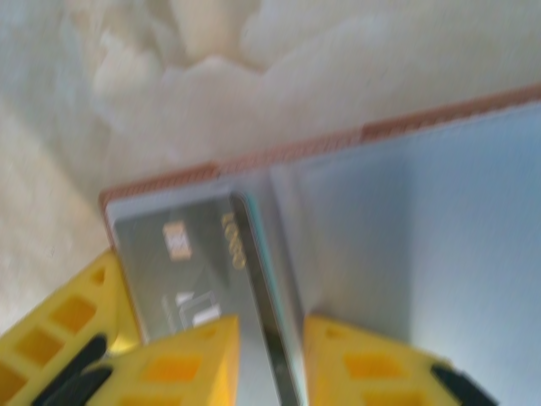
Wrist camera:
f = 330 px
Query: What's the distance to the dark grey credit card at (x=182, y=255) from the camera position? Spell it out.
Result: Four inches
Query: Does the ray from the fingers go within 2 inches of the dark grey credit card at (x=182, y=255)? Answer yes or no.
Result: Yes
